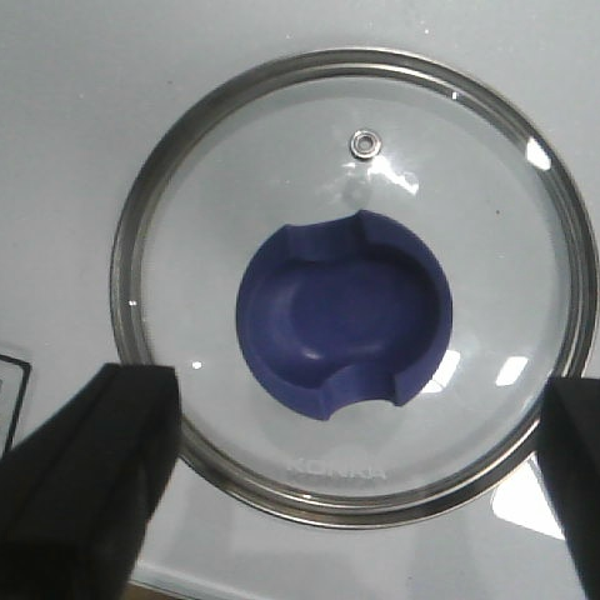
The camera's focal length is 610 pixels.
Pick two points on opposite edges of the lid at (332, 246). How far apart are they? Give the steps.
Real size ≈ 17.7 cm
Edges: (229, 81), (484, 489)
Size in the image = √((484 − 229)² + (489 − 81)²) = 481 px
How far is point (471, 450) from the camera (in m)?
0.233
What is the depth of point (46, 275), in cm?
23.3
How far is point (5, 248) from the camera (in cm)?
23.3
